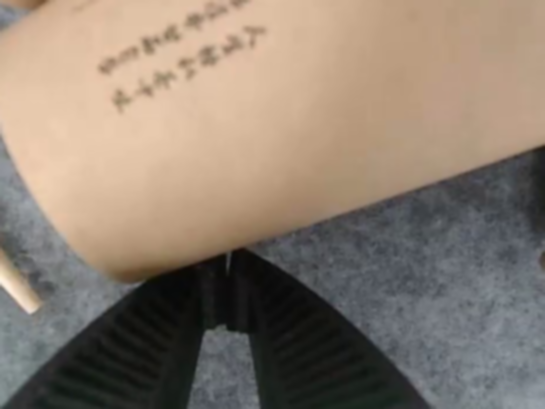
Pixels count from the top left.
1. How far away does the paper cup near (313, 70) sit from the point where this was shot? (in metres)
0.074
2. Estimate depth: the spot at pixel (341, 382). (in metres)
0.087
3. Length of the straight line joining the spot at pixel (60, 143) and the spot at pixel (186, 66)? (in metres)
0.026
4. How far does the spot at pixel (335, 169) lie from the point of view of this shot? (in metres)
0.082
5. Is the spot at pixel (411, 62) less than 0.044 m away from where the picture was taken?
No
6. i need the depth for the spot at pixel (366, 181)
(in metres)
0.085
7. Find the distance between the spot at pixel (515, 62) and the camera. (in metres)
0.074
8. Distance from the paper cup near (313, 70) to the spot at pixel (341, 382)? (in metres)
0.049
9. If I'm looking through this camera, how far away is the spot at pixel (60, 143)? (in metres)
0.086
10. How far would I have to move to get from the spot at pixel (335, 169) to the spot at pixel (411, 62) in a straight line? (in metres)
0.019
